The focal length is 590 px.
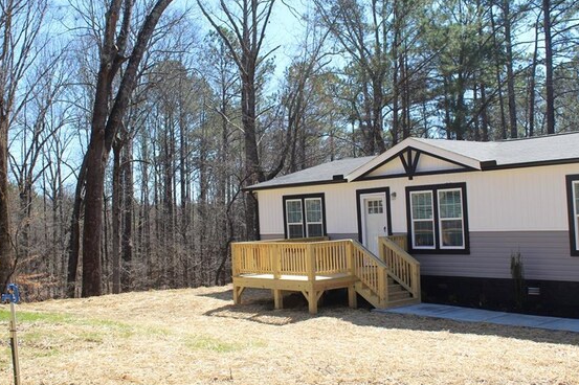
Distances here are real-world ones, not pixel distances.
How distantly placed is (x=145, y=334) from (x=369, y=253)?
17.8ft

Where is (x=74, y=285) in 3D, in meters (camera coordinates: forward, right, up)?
(20.74, -7.54, -3.26)

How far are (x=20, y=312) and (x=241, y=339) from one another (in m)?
4.88

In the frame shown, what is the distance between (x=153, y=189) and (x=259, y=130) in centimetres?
953

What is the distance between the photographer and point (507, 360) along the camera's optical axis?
22.9 feet

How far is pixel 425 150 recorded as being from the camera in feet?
43.4

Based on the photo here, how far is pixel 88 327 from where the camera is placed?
882 cm

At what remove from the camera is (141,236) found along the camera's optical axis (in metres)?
34.1

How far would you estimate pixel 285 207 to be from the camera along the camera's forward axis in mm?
16894

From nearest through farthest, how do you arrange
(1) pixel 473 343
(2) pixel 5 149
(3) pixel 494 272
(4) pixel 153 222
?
(1) pixel 473 343
(3) pixel 494 272
(2) pixel 5 149
(4) pixel 153 222

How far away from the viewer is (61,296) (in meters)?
26.7

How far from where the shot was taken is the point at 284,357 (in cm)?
708

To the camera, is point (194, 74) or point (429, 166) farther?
point (194, 74)

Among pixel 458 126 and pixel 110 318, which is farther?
pixel 458 126

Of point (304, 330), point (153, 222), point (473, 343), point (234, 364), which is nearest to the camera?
point (234, 364)

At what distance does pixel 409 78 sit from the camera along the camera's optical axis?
83.1 feet

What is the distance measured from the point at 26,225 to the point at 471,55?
747 inches

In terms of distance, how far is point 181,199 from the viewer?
3240cm

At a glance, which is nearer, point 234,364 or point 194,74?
point 234,364

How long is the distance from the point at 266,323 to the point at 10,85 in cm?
1200

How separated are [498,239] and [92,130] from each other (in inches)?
439

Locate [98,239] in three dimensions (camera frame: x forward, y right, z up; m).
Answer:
(16.93, -5.47, -1.34)

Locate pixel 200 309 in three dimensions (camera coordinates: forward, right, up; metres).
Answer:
(13.30, -2.00, -2.63)
